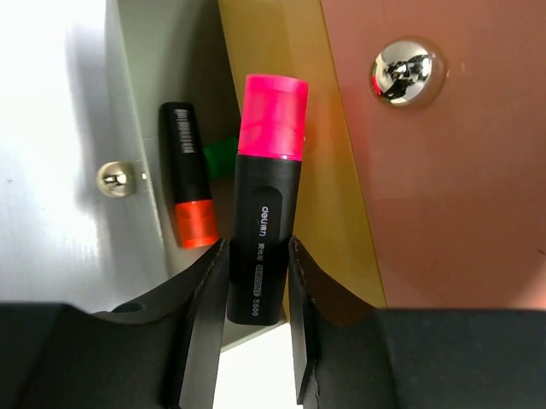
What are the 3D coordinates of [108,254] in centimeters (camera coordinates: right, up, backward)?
(-12.0, -3.3, -24.3)

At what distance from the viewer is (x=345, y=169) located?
5.49 inches

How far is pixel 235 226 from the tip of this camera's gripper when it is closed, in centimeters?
1.7

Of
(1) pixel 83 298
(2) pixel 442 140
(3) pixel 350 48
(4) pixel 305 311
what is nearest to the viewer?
(4) pixel 305 311

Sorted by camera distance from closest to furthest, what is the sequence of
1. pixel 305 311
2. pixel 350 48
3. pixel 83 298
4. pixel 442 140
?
pixel 305 311, pixel 442 140, pixel 350 48, pixel 83 298

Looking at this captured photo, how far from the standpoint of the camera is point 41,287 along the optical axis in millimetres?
219

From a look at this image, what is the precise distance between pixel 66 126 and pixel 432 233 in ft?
0.813

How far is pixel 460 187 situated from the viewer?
0.336 ft

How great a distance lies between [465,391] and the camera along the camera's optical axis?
0.029 meters

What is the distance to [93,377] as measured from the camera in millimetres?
41

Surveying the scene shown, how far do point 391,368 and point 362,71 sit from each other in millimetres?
114

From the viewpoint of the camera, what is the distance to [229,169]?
265 mm

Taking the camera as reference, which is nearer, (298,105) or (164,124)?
(298,105)

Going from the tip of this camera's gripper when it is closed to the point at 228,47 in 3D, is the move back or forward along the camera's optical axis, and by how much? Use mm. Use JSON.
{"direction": "forward", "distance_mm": 50}

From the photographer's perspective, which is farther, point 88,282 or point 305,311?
point 88,282

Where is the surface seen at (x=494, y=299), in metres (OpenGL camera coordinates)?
(0.069, -0.028, -0.103)

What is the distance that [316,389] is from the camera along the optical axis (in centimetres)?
6.9

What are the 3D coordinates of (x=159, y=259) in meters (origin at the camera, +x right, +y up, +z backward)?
(-0.059, -0.026, -0.173)

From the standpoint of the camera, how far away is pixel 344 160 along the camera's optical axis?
13.9 centimetres

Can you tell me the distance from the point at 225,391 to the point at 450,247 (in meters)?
0.240

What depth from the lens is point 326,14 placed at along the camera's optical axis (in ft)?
0.431

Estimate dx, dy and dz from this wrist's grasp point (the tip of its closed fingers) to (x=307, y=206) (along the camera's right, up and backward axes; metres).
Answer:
(0.023, 0.018, -0.012)

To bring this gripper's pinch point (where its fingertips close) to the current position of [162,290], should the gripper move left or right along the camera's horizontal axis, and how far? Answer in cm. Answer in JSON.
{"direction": "left", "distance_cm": 2.3}

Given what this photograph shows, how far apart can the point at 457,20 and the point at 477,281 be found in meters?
0.079

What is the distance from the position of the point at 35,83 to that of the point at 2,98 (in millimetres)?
23

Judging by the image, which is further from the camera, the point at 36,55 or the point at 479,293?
the point at 36,55

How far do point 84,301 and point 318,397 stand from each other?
0.217 m
